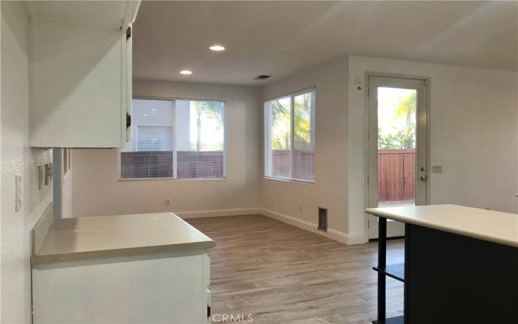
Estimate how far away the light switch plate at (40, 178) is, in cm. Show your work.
Edges: (40, 165), (40, 189)
Physical size ≈ 10.4 cm
Size in pixels = 189 − 165 = 24 px
Focal length ≈ 410 px
Distance from the camera = focal length × physical size / size in pixels = 410 × 10.4 / 24 = 177.7 cm
